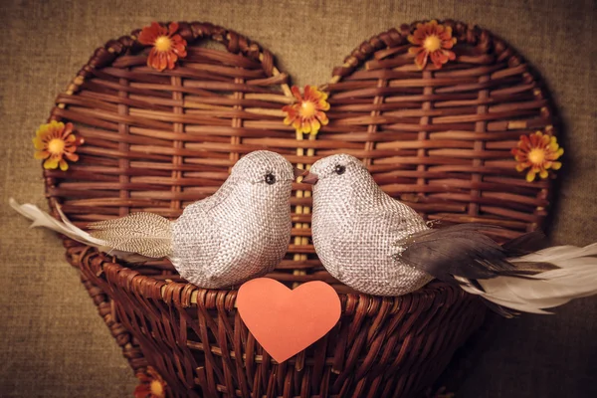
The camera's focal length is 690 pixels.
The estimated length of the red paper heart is 40 mm.
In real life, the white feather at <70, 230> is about 72 mm long.
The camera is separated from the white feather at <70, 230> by 327 mm.
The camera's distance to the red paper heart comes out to 279 mm.
